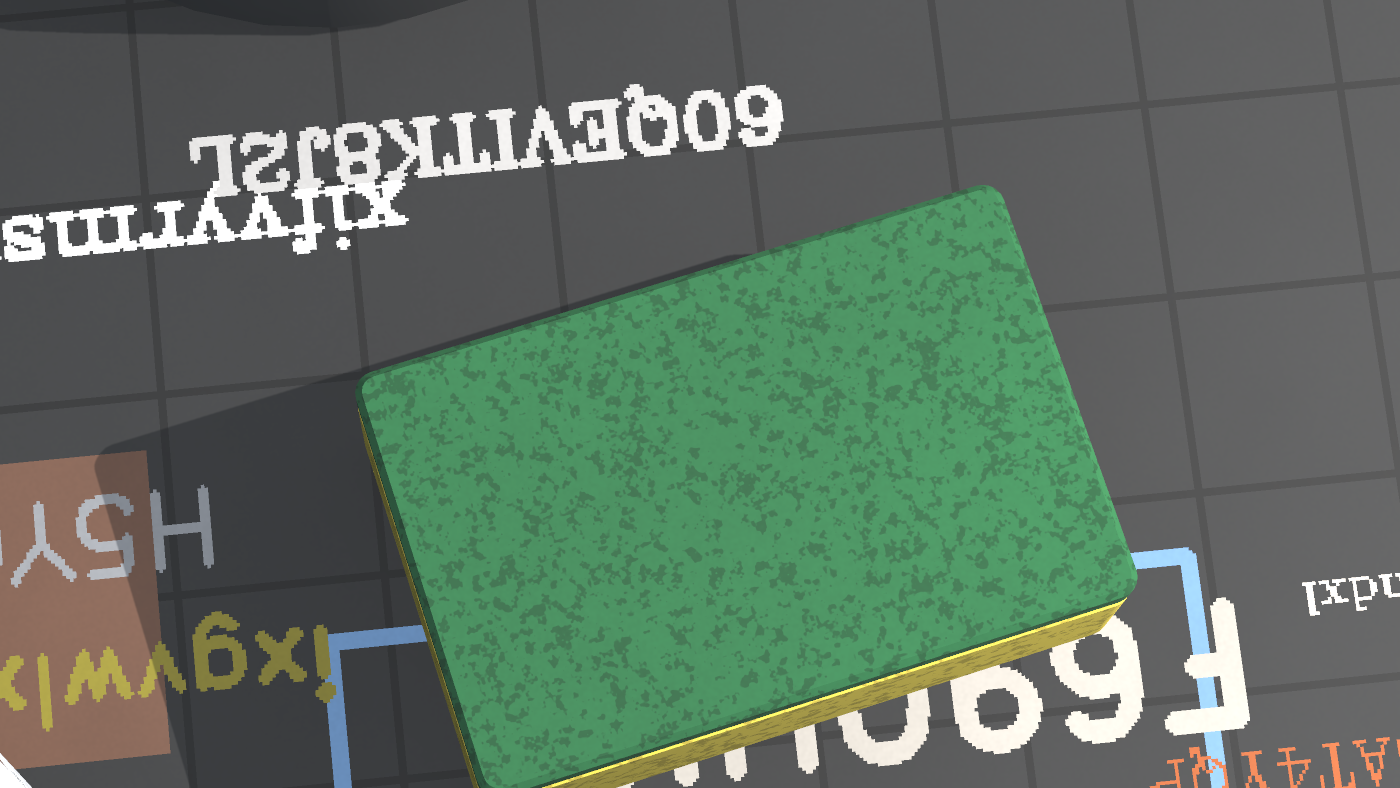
camera range to the sponge at [745, 499]: 56.4 centimetres
Euclidean the sponge at [745, 499]–the point at [702, 138]: 7.2 centimetres
est. distance the point at [1105, 511] to the point at [554, 413]: 8.0 centimetres
